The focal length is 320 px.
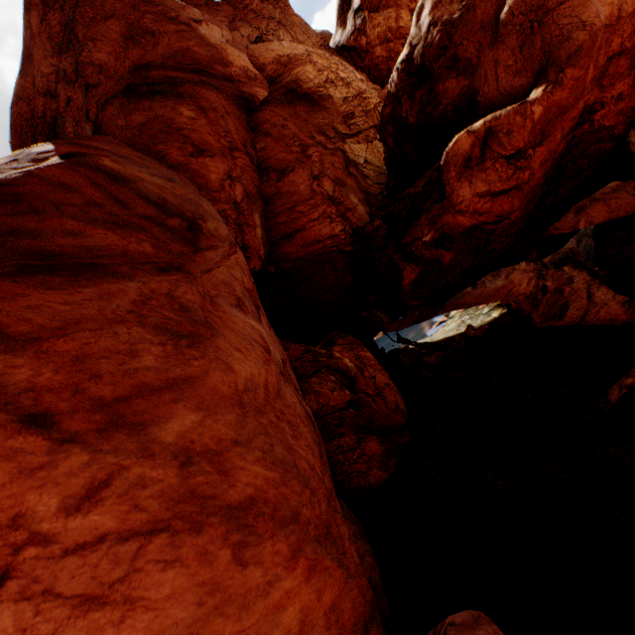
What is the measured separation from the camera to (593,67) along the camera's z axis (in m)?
10.2

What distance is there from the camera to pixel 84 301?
6.90 m

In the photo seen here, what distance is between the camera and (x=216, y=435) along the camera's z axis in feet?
22.3

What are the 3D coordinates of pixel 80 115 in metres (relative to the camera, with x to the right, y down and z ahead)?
(-12.65, -10.79, 16.97)

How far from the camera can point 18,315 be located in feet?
19.8

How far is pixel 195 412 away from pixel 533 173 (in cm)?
1357

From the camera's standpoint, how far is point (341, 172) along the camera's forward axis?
18438mm

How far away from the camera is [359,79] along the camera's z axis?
2216cm

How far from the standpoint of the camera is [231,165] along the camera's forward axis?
16.0 m

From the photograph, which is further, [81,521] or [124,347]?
[124,347]

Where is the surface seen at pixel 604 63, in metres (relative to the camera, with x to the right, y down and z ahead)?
(9.72, -8.61, 10.74)

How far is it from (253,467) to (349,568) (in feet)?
11.2

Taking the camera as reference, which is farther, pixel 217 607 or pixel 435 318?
pixel 435 318

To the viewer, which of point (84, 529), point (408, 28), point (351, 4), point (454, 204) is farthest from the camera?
point (351, 4)

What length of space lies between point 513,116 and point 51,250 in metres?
14.0

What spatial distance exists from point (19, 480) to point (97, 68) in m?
20.2

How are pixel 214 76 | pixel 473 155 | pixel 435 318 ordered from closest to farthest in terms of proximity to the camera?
pixel 473 155
pixel 214 76
pixel 435 318

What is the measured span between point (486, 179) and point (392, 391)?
973cm

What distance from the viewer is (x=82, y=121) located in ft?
54.5

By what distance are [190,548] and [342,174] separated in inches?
718

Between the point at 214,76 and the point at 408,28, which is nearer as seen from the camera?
the point at 214,76

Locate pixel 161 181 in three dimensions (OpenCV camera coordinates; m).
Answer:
(-5.36, -4.68, 10.89)

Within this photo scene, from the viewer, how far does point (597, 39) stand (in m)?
9.23
